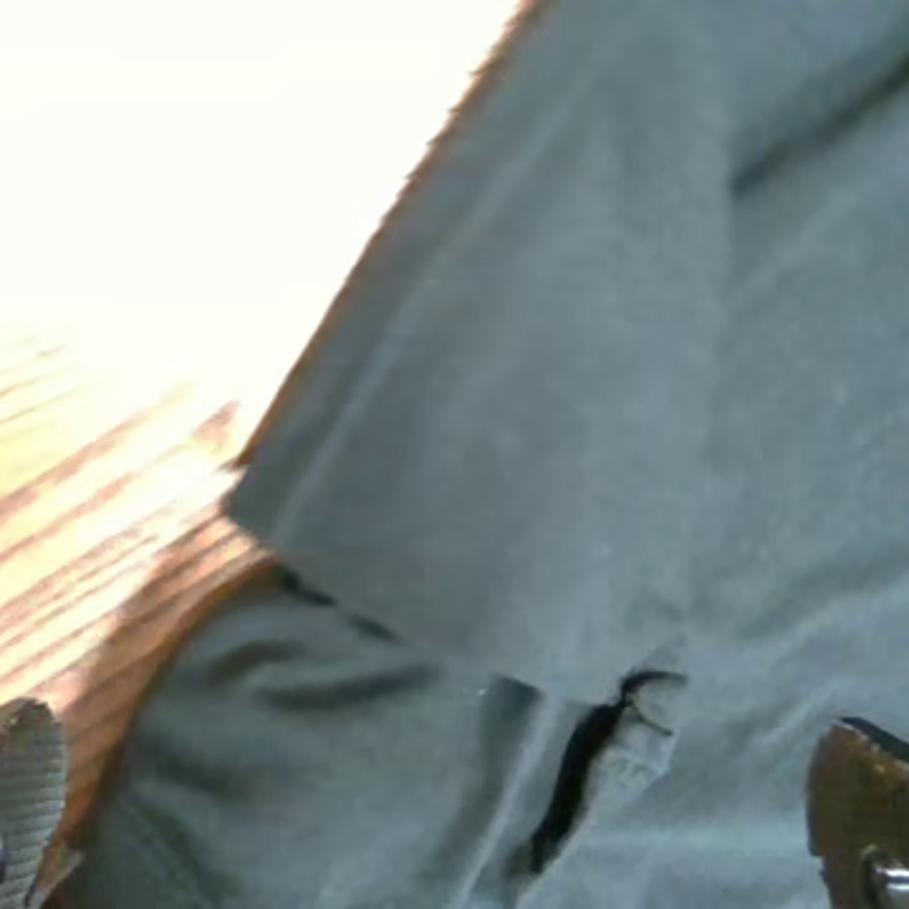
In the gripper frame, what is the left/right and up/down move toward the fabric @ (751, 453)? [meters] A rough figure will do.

It's 0.09 m to the right and 0.03 m down in the gripper's frame.

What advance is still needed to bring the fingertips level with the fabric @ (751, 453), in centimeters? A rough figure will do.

15 cm along the approach axis.

